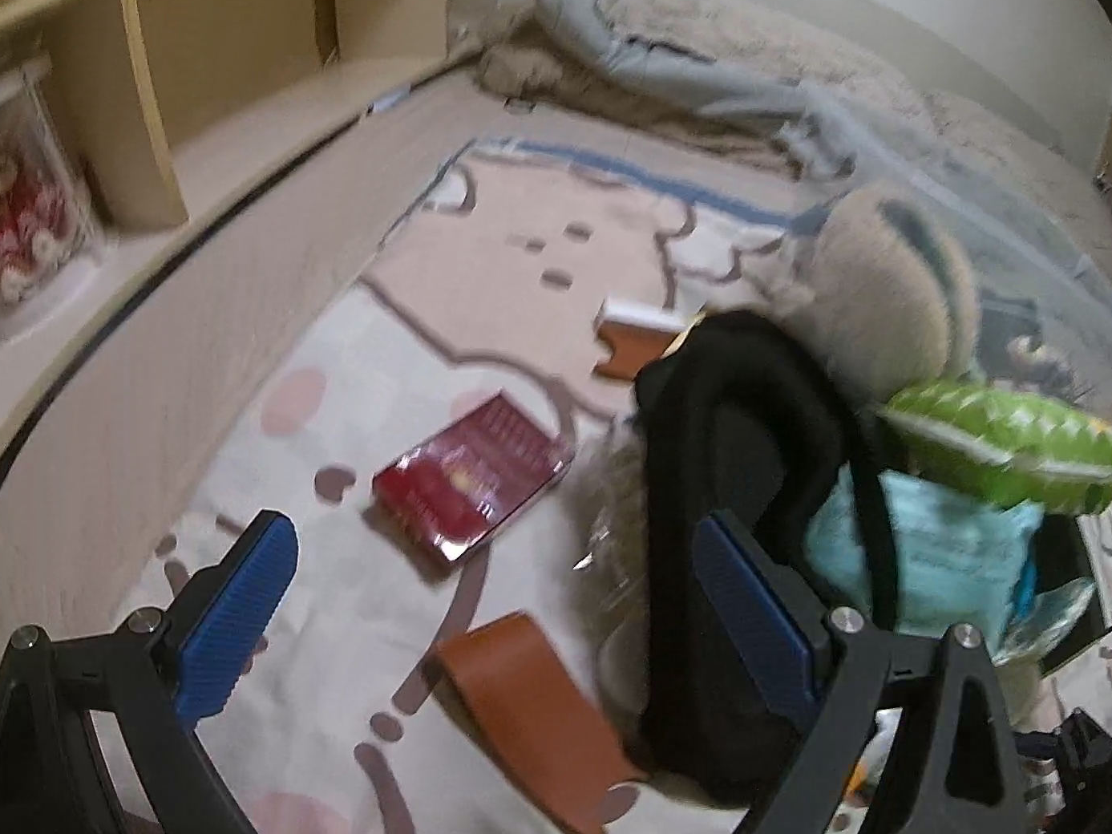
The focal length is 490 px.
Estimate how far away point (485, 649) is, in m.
0.174
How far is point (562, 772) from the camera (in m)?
0.144
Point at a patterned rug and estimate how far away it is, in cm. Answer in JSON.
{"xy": [496, 245], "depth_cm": 40.3}
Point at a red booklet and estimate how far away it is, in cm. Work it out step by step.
Position in the image: (472, 486)
Edges: (437, 433), (511, 521)
Size in the image = sqrt((511 - 437)**2 + (521 - 433)**2) = 115 px
True size ~ 5.5 cm
Distance = focal length * true size / size in the image = 490 * 5.5 / 115 = 23.4 cm
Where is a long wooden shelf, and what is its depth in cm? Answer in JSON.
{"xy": [240, 53], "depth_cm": 59.9}
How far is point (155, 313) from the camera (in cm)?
32.7
